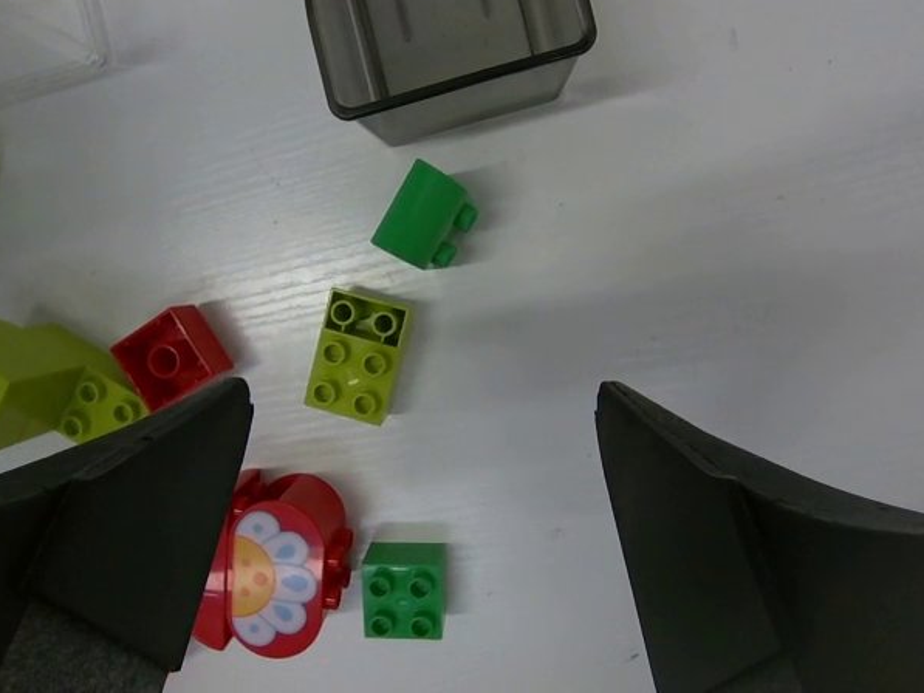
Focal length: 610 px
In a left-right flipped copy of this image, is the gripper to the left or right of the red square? left
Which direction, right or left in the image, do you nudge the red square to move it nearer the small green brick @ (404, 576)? right
